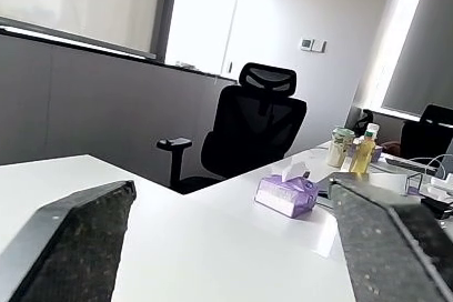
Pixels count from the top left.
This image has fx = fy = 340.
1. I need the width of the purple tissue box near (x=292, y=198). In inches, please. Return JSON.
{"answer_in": 3.1}
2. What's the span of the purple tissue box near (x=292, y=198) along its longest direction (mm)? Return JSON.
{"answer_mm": 125}
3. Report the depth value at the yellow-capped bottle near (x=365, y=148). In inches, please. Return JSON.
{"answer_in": 46.4}
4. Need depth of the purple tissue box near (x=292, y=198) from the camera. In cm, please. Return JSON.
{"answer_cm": 68.7}
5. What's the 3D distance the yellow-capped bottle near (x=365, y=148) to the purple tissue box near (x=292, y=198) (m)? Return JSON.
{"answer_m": 0.620}
